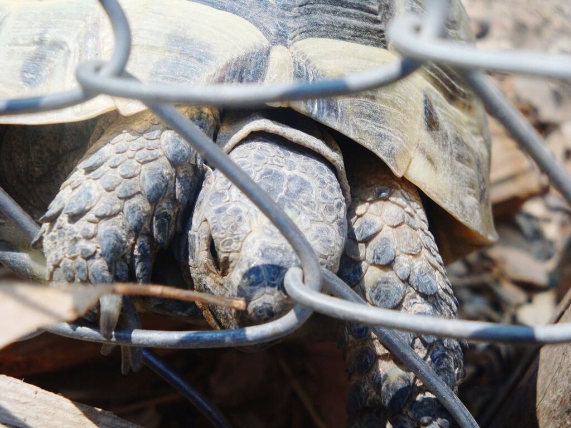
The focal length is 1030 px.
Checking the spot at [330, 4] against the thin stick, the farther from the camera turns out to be the spot at [330, 4].
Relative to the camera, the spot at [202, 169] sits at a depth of eight inches.
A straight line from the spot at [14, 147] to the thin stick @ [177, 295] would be three inches long.
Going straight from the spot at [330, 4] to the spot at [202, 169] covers two inches.
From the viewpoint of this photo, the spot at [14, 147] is nine inches away.
